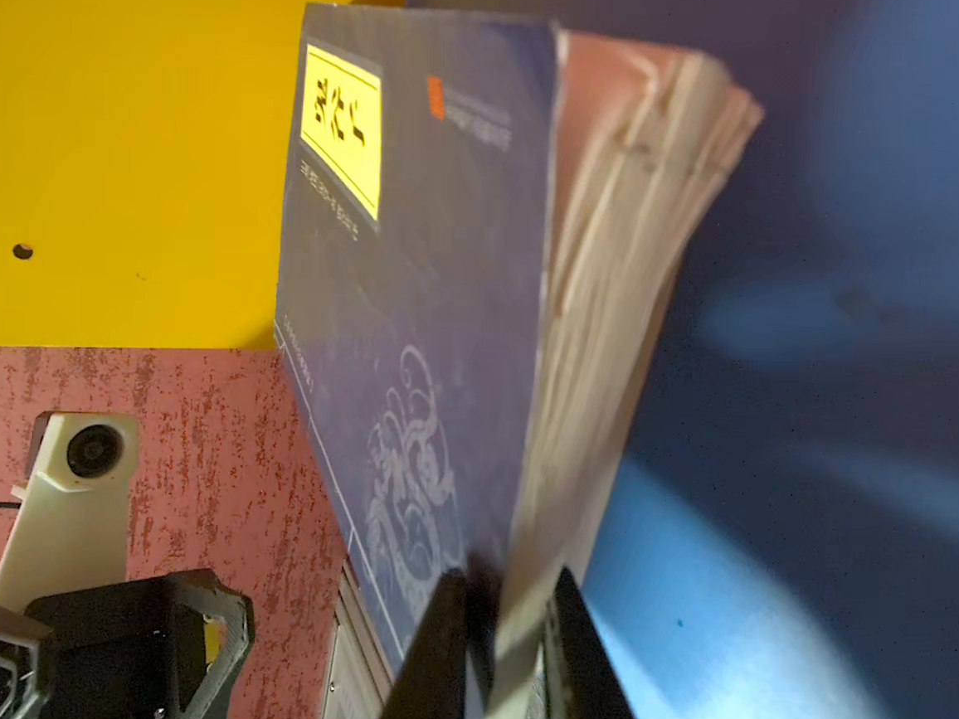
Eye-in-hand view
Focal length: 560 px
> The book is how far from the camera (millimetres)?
79
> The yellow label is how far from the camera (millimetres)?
163
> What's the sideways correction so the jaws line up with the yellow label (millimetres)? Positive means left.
+44
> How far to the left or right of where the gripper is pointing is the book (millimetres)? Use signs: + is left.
-3
